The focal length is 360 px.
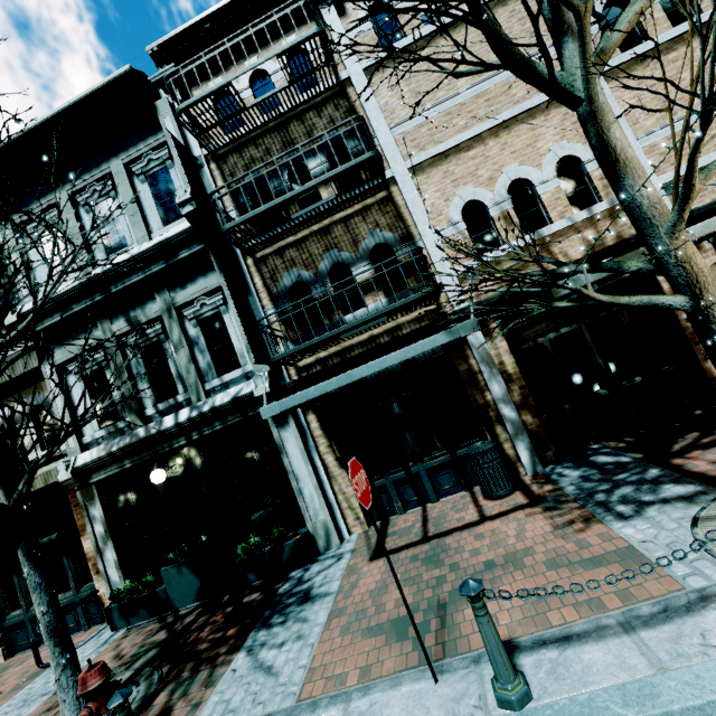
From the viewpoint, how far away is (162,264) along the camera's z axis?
7.88m

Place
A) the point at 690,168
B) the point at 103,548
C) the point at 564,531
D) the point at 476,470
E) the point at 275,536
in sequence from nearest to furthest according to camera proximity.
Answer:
the point at 690,168
the point at 564,531
the point at 476,470
the point at 275,536
the point at 103,548

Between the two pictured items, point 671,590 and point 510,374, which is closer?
point 671,590

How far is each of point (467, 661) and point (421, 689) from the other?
464mm

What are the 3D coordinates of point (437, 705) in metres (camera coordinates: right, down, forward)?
(0.65, 2.80, 2.89)

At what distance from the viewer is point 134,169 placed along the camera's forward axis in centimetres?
844

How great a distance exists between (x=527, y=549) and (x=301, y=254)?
6699 mm

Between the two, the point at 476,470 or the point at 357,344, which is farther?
the point at 357,344

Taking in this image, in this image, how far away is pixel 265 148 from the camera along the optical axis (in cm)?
815

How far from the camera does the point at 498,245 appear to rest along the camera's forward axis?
7.37m

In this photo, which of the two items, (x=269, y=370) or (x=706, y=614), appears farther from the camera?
(x=269, y=370)

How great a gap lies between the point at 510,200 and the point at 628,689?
24.6ft

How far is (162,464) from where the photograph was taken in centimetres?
807

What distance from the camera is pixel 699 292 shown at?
3129 millimetres

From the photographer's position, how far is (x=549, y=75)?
10.5 feet

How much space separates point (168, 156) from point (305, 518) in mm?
8665

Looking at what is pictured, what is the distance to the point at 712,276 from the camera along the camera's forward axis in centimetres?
311

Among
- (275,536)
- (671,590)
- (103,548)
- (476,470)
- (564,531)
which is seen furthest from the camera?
(103,548)

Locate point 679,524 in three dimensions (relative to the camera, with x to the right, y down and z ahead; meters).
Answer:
(3.43, 1.77, 3.82)

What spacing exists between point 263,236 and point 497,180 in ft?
16.2

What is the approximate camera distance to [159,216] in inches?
330

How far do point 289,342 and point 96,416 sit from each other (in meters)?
3.60

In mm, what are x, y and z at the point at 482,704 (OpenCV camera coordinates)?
(958, 2658, 2748)
